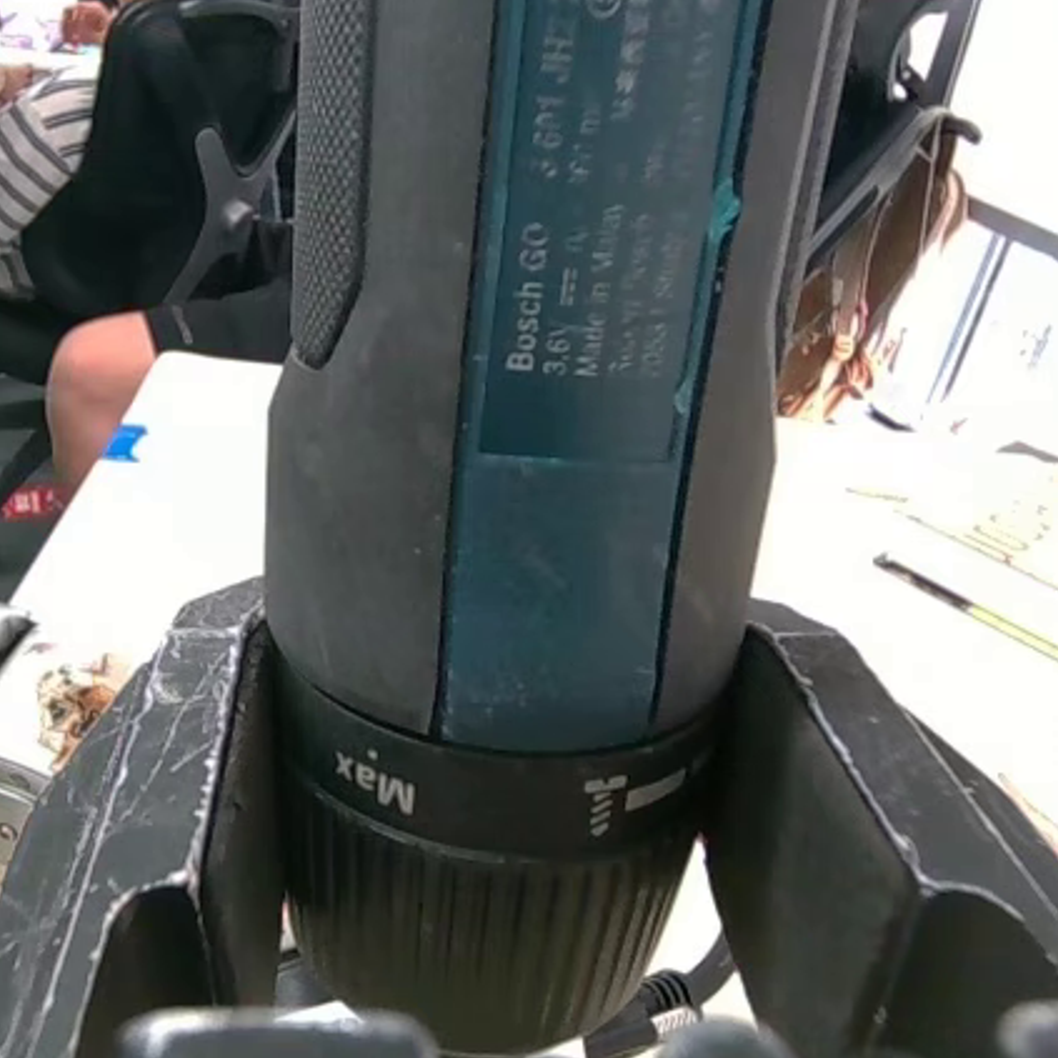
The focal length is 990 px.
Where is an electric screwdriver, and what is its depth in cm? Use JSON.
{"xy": [521, 466], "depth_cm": 6.2}
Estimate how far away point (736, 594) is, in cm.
7.1
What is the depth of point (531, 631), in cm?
6.5
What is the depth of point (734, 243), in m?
0.061
